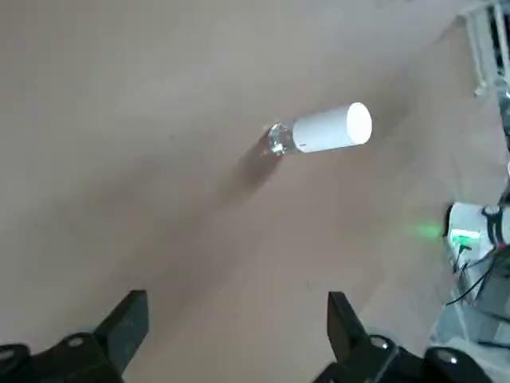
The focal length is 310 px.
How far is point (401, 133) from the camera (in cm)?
86.6
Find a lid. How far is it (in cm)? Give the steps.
Location: (360, 124)
Endpoints: (359, 103), (359, 144)
Size in pixels = 144 − 103 = 41 px
Real size ≈ 5.9 cm
Distance from the camera = focal length × real size ÷ size in pixels = 310 × 5.9 ÷ 41 = 44.6 cm
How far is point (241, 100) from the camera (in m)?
0.542
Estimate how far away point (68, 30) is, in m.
0.387
